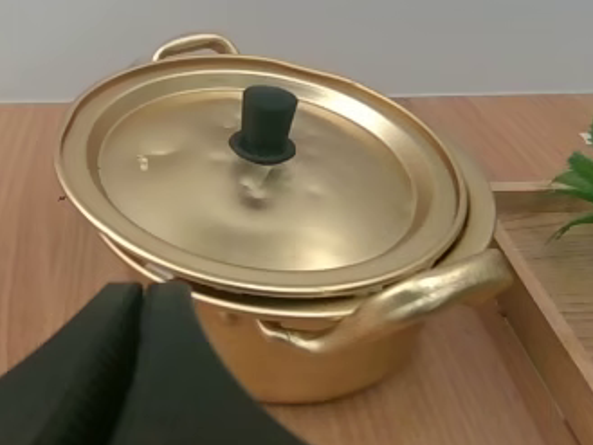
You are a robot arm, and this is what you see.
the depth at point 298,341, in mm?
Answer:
around 238 mm
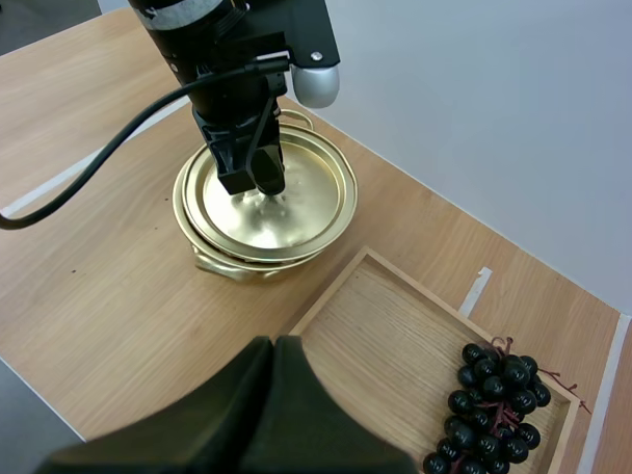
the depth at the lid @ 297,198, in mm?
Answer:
around 401 mm
